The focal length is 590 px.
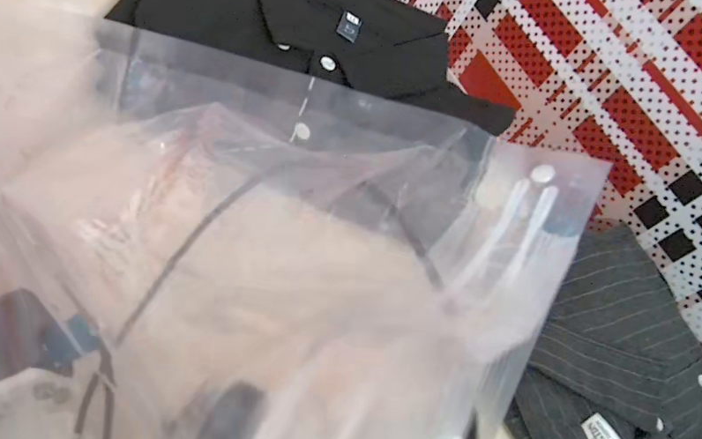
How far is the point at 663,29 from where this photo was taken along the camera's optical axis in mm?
494

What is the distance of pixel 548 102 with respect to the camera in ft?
1.875

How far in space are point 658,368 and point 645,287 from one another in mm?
75

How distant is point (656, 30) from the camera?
496 mm

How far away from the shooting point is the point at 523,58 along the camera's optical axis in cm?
57.8

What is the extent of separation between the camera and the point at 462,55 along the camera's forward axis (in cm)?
62.2

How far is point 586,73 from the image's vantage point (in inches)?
21.30

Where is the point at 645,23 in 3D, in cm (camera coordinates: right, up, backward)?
(21.3, 13.4, -50.0)

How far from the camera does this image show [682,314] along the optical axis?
1.757ft

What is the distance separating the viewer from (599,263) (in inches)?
18.72

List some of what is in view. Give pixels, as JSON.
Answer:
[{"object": "vacuum bag", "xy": [358, 312]}]

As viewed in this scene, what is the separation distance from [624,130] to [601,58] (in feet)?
0.187

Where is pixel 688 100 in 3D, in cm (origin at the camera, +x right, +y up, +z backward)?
(24.1, 7.9, -49.3)
